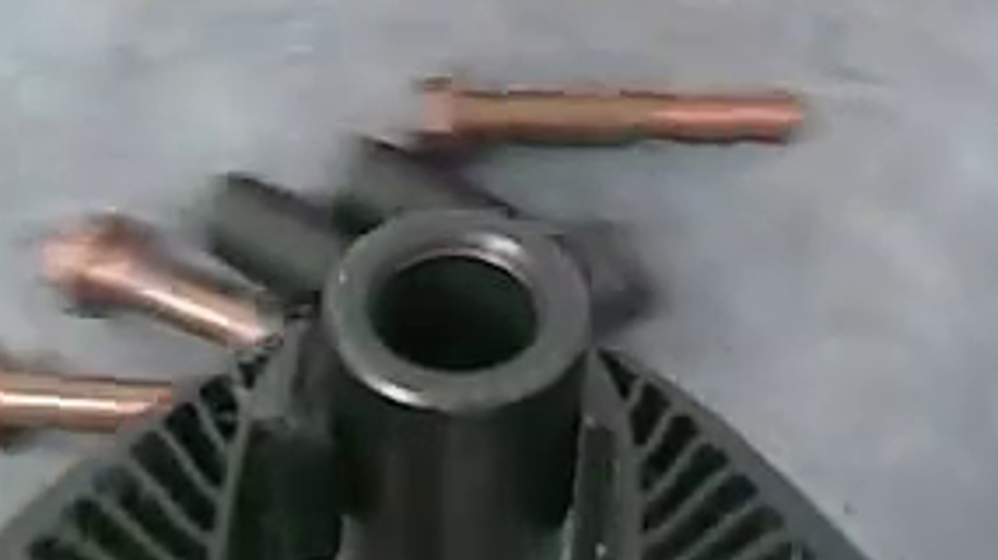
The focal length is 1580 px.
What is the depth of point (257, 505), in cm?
11.2
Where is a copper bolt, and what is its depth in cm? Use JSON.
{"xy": [106, 264], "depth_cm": 29.2}
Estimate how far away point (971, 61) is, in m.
0.305
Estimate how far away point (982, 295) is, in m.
0.277
